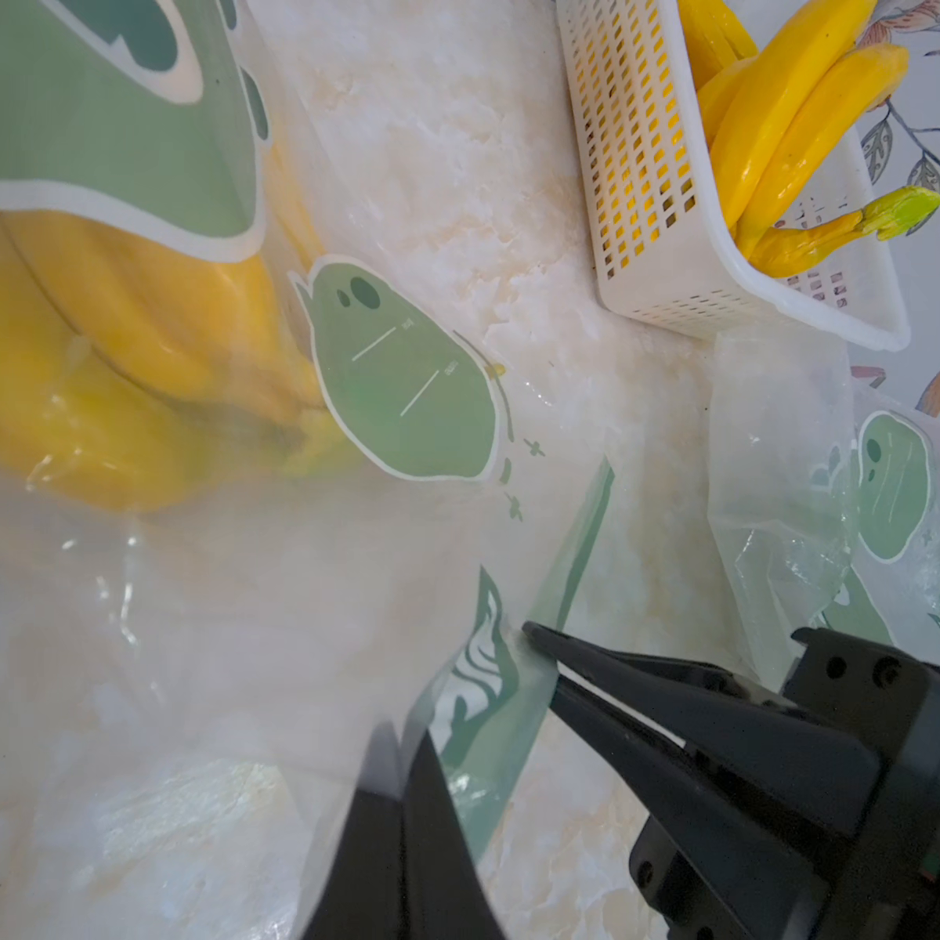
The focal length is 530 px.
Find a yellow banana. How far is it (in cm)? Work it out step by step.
Location: (819, 34)
Opposite edges: (745, 76), (797, 110)
Size in the image = √((797 − 745)² + (110 − 76)²) = 62 px
Real size ≈ 3.6 cm
Distance = focal length × real size / size in the image = 530 × 3.6 / 62 = 30.8 cm
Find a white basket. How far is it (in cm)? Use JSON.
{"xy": [678, 279], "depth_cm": 31.7}
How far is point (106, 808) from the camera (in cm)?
17.9
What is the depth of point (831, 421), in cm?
33.2
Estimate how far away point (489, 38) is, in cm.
38.6
